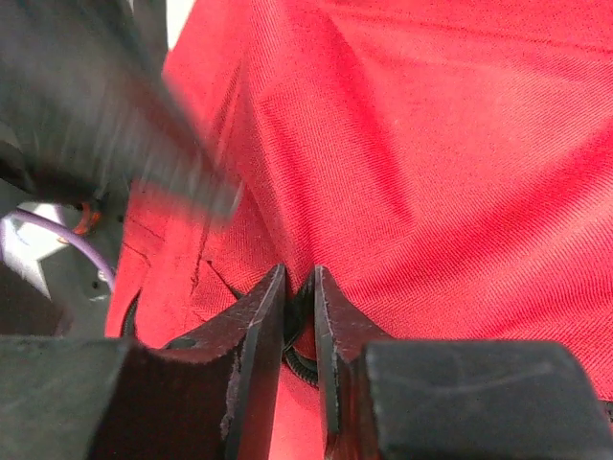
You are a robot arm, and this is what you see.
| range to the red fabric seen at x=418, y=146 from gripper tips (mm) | 80 |
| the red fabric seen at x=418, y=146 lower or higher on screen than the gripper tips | higher |
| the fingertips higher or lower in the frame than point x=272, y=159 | lower |
